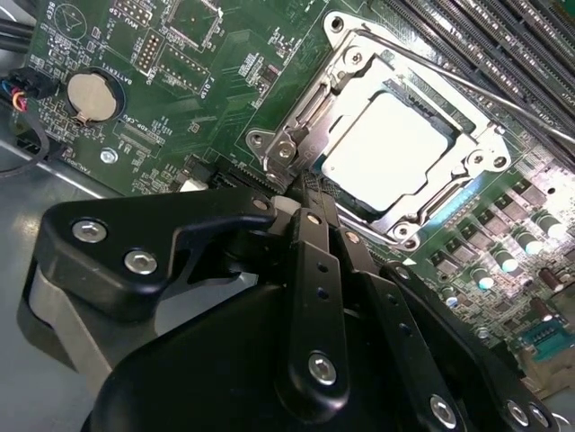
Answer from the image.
Input: Find out if the cpu at pixel (386,148) is farther than 200 mm from the camera
Output: No.
Input: how about the spot at (361,55), is it farther than 200 mm from the camera
Output: No.
Input: Could you estimate how far the spot at (43,76) is from the camera? [millimetres] Leave out the unit.
Output: 146
Input: How much distance lies between the cpu at pixel (386,148) and the spot at (284,175), point to point? [millimetres] Leave out the unit.
Output: 46
Input: Depth-wise, the spot at (284,175) or the spot at (437,310): which comes first?
Output: spot at (437,310)
